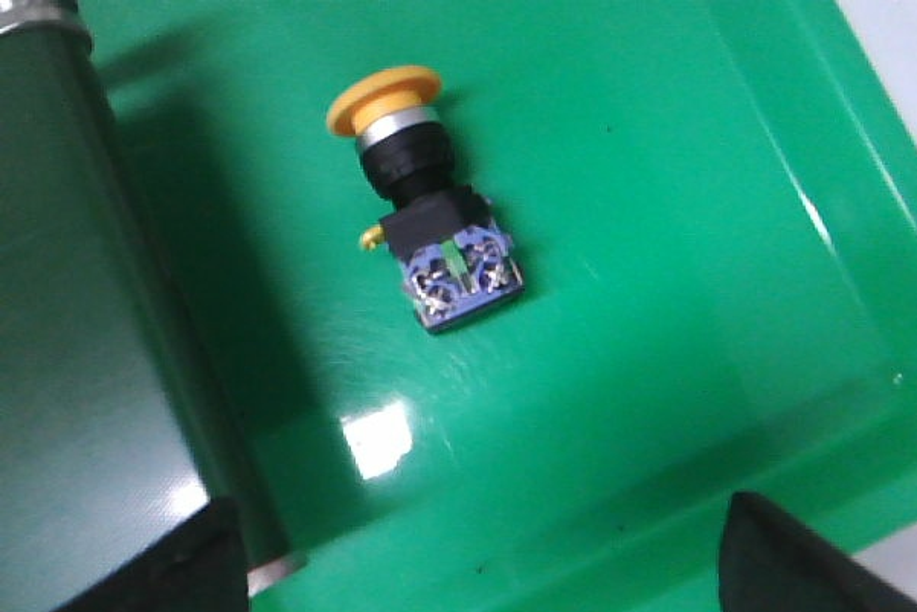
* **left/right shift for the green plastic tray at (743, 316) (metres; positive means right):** +0.083
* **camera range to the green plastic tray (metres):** 0.253
